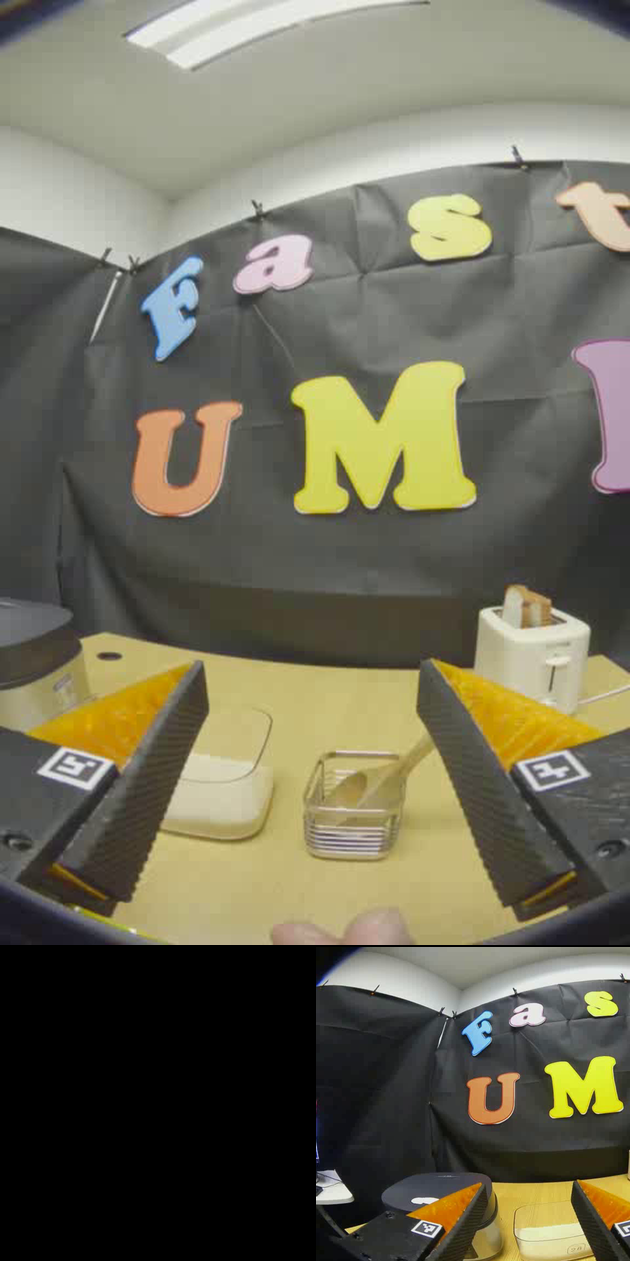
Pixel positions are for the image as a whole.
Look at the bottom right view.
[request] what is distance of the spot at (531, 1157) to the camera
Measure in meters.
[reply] About 0.722 m.
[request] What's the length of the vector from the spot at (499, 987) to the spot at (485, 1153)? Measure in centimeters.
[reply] About 175.3 cm.
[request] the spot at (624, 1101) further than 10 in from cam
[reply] Yes.
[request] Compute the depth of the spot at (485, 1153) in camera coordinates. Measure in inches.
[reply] About 33.6 in.
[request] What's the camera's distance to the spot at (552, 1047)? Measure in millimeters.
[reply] About 743 mm.
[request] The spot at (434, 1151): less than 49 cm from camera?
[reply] No.
